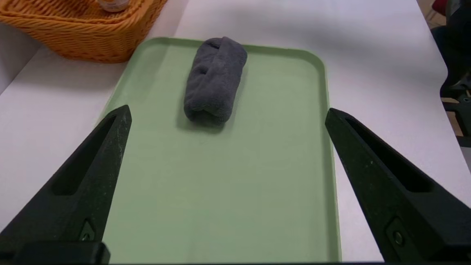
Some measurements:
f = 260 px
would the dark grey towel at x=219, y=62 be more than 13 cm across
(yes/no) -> No
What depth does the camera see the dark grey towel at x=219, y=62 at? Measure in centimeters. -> Maybe 30.4 cm.
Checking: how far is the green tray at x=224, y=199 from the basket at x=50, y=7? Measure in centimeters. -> It's about 38.0 cm.
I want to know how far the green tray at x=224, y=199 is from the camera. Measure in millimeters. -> I'd estimate 265 mm.
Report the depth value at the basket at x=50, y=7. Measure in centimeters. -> I'd estimate 39.3 cm.
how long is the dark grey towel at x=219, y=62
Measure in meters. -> Probably 0.112 m.
